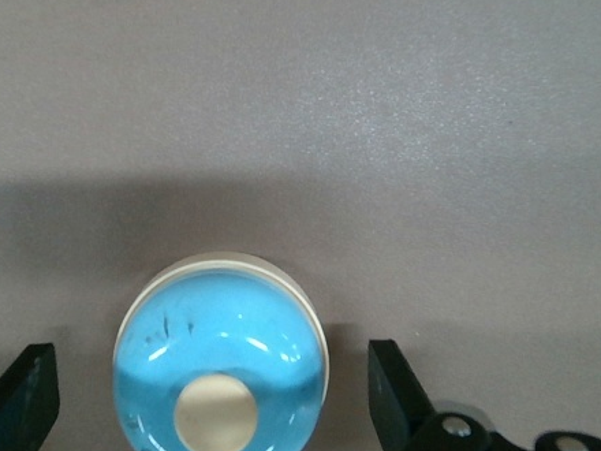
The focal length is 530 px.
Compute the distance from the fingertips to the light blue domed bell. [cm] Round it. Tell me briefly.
Roughly 3 cm.
